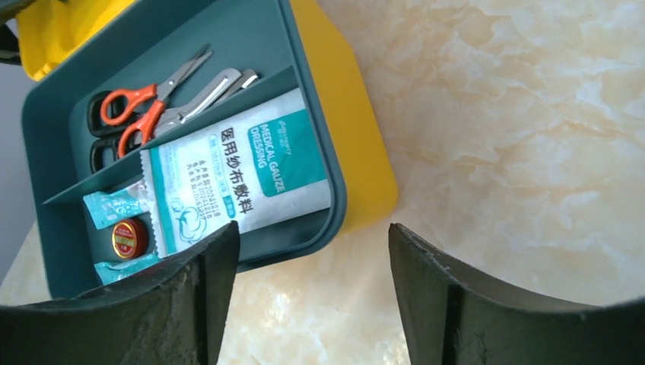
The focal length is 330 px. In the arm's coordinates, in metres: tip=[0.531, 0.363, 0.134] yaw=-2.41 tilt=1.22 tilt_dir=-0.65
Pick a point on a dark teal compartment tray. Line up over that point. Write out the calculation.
Dark teal compartment tray: at (133, 55)
Where the gripper would land: (320, 232)
Error right in the image ≈ -0.135 m
Error up in the image ≈ 0.129 m
Image right, in the arm's axes = (cos(yaw), sin(yaw)) = (cos(-2.41), sin(-2.41)) = (-0.744, -0.668)
Image up, in the arm's axes = (-sin(yaw), cos(yaw)) = (0.668, -0.744)
Move = error right × image right + error up × image up = -0.135 × (-0.744, -0.668) + 0.129 × (0.668, -0.744) = (0.187, -0.006) m
Goal = tip + move = (0.531, 0.363) + (0.187, -0.006) = (0.718, 0.357) m
Length of the move = √(0.187² + (-0.006)²) = 0.187 m
Lined up before the move (within 0.02 m)? 0.187 ≥ 0.02, so no
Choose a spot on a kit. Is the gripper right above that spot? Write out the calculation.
Kit: at (200, 127)
Where the gripper would land: (320, 232)
Error right in the image ≈ -0.063 m
Error up in the image ≈ 0.058 m
Image right, in the arm's axes = (cos(yaw), sin(yaw)) = (cos(-2.41), sin(-2.41)) = (-0.744, -0.668)
Image up, in the arm's axes = (-sin(yaw), cos(yaw)) = (0.668, -0.744)
Move = error right × image right + error up × image up = -0.063 × (-0.744, -0.668) + 0.058 × (0.668, -0.744) = (0.086, -0.001) m
Goal = tip + move = (0.531, 0.363) + (0.086, -0.001) = (0.617, 0.362) m
Length of the move = √(0.086² + (-0.001)²) = 0.086 m
Lined up (within 0.02 m)? 0.086 ≥ 0.02, so no
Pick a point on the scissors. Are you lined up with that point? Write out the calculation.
Scissors: at (157, 91)
Where the gripper would land: (320, 232)
Error right in the image ≈ -0.112 m
Error up in the image ≈ 0.098 m
Image right, in the arm's axes = (cos(yaw), sin(yaw)) = (cos(-2.41), sin(-2.41)) = (-0.744, -0.668)
Image up, in the arm's axes = (-sin(yaw), cos(yaw)) = (0.668, -0.744)
Move = error right × image right + error up × image up = -0.112 × (-0.744, -0.668) + 0.098 × (0.668, -0.744) = (0.149, 0.002) m
Goal = tip + move = (0.531, 0.363) + (0.149, 0.002) = (0.680, 0.365) m
Length of the move = √(0.149² + 0.002²) = 0.149 m
Lined up (within 0.02 m)? 0.149 ≥ 0.02, so no
